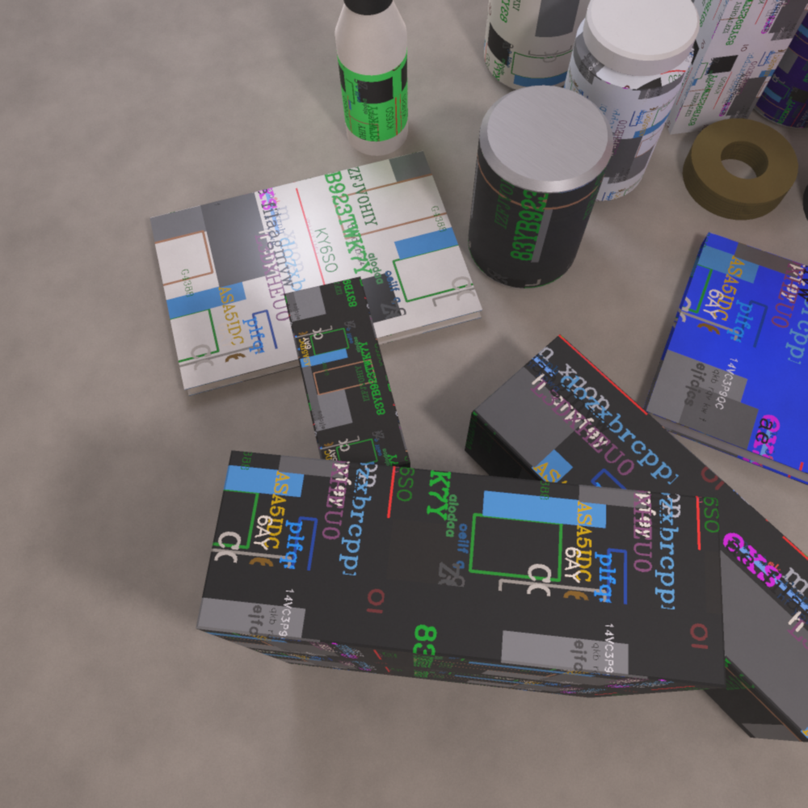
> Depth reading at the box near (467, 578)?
approximately 24.7 cm
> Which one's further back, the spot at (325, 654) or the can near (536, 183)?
the can near (536, 183)
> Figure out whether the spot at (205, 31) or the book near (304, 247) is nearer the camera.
the book near (304, 247)
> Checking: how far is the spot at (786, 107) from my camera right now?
approximately 54.1 cm
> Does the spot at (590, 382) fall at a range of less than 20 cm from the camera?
nope
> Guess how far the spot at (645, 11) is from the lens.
approximately 43.0 cm
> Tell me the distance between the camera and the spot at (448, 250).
approximately 51.2 cm
